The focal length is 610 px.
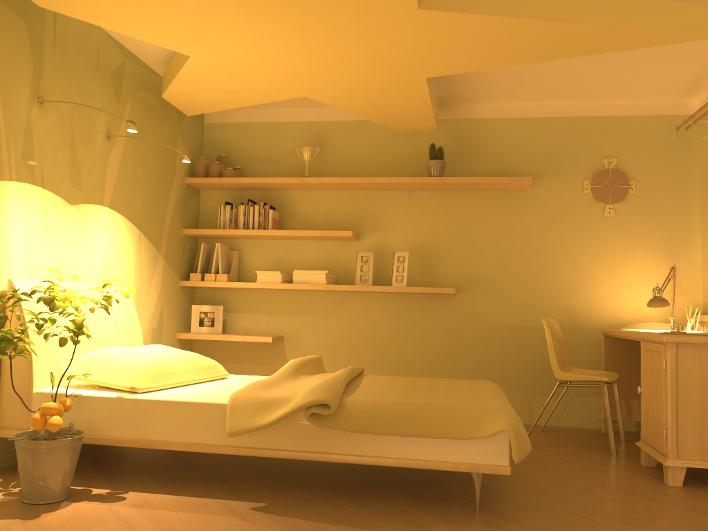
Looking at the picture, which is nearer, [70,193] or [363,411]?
[363,411]

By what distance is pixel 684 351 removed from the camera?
301 centimetres

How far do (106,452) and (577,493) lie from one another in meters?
2.38

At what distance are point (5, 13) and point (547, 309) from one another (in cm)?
379

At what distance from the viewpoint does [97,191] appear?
3594mm

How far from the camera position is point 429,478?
117 inches

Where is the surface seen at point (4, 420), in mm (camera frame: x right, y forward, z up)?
(-1587, 2784, -705)

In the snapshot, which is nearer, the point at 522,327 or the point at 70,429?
the point at 70,429

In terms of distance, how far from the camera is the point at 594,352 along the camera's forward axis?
446 cm

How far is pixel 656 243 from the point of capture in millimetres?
4447

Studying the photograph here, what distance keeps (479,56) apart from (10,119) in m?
2.34

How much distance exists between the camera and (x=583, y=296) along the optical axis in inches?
177

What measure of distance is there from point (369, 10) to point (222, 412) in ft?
6.23

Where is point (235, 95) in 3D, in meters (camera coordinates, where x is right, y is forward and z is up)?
(-0.76, 3.96, 1.10)

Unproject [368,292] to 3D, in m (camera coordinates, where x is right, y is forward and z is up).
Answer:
(0.12, 4.76, -0.21)

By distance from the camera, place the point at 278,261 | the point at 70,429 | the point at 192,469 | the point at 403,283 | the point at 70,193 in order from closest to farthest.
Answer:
the point at 70,429
the point at 192,469
the point at 70,193
the point at 403,283
the point at 278,261

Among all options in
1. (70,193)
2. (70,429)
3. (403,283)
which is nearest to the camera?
(70,429)

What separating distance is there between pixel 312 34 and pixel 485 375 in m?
2.76

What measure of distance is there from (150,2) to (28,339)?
5.16ft

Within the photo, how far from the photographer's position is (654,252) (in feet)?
14.6

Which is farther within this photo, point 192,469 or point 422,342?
point 422,342

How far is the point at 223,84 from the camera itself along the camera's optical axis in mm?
3766

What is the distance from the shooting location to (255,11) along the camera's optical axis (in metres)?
2.82
